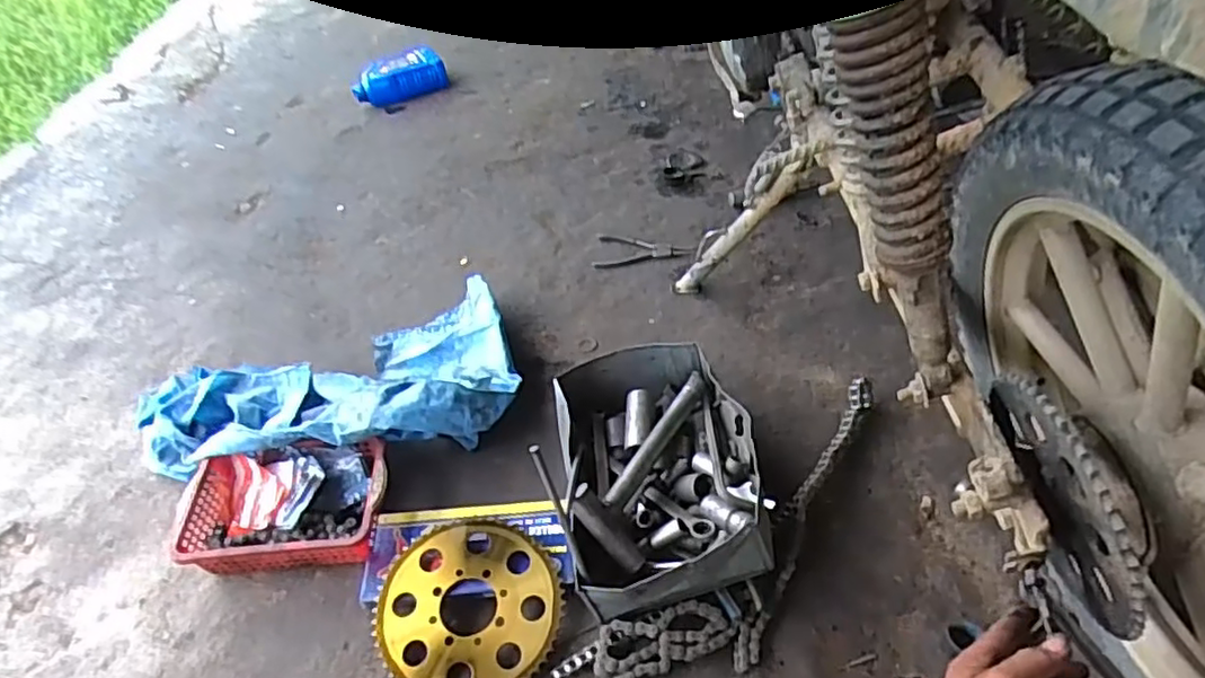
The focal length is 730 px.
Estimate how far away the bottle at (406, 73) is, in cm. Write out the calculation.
Edge pixels: (353, 95), (444, 63)
Physical span ~ 21.3 cm
Apparent span = sqrt((444 - 353)**2 + (95 - 63)**2) = 96 px
Distance = focal length * physical span / apparent span = 730 * 21.3 / 96 = 162.0 cm
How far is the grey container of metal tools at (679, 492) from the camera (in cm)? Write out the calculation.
Edge pixels: (661, 342), (661, 609)
Physical span ~ 31.8 cm
Apparent span = 609 - 342 = 267 px
Distance = focal length * physical span / apparent span = 730 * 31.8 / 267 = 86.9 cm
